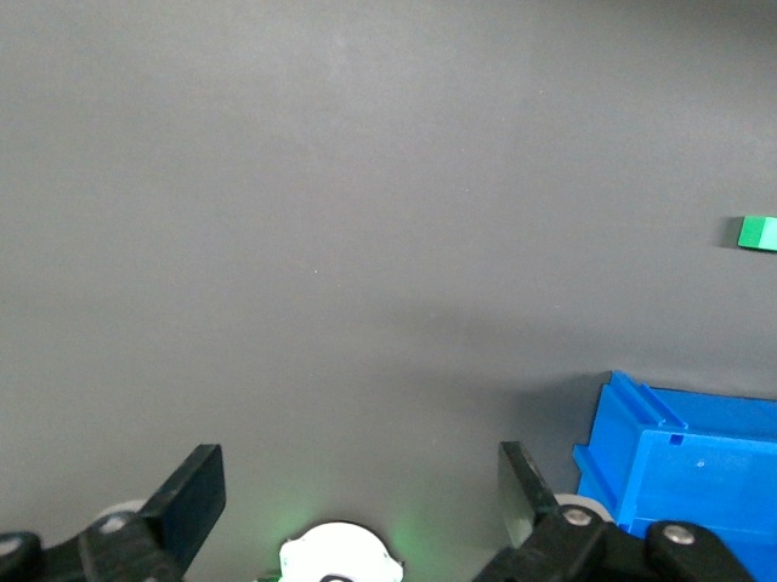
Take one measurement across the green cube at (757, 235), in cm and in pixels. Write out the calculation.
Physical size ~ 3.8 cm
Edges: (757, 216), (757, 249)
Apparent size = 249 - 216 = 33 px
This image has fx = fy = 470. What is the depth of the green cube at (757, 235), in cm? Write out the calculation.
Distance = focal length * physical size / apparent size = 470 * 3.8 / 33 = 54.1 cm
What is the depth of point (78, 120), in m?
0.56
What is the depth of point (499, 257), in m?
0.58
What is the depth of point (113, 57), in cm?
54.2
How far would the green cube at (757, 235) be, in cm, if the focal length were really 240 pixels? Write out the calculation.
Distance = focal length * physical size / apparent size = 240 * 3.8 / 33 = 27.6 cm
